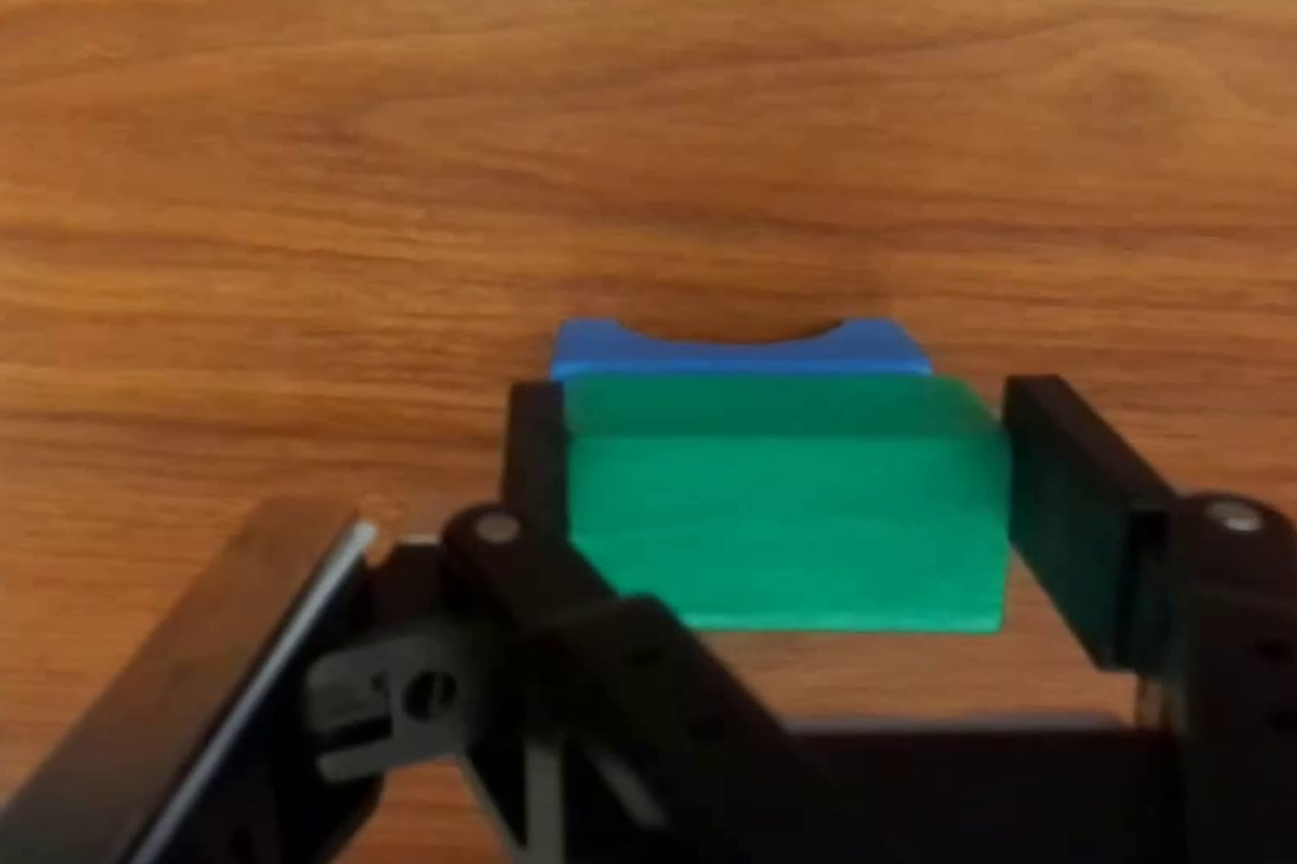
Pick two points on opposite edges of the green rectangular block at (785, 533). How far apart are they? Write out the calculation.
True size ≈ 3.8 cm
Edges: (785, 630), (787, 377)
Size in the image = √((787 − 785)² + (630 − 377)²) = 253 px
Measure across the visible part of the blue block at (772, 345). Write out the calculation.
True size ≈ 6.0 cm
Edges: (552, 350), (916, 343)
Size in the image = √((916 − 552)² + (350 − 343)²) = 364 px
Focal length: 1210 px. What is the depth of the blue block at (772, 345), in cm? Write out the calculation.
Distance = focal length × true size ÷ size in the image = 1210 × 6.0 ÷ 364 = 19.9 cm
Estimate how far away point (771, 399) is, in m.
0.179
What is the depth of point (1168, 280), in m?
0.210
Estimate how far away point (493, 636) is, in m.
0.109
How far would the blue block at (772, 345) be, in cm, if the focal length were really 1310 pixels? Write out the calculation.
Distance = focal length × true size ÷ size in the image = 1310 × 6.0 ÷ 364 = 21.6 cm
